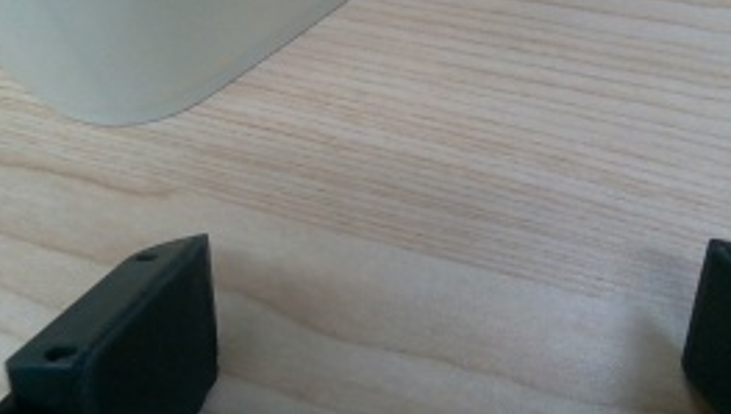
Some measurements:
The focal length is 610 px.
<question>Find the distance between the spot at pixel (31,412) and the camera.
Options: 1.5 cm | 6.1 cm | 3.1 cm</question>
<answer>6.1 cm</answer>
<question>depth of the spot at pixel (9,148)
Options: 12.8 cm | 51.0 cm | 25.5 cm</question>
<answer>12.8 cm</answer>
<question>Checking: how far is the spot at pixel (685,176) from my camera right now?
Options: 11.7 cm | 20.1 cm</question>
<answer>11.7 cm</answer>
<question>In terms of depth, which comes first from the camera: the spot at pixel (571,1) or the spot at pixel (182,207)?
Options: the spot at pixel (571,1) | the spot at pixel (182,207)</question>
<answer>the spot at pixel (182,207)</answer>
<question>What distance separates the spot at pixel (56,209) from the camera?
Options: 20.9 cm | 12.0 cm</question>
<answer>12.0 cm</answer>
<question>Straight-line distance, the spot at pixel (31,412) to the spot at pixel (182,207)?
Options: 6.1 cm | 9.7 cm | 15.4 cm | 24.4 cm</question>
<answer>6.1 cm</answer>
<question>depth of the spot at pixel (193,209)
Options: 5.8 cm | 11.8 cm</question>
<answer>11.8 cm</answer>
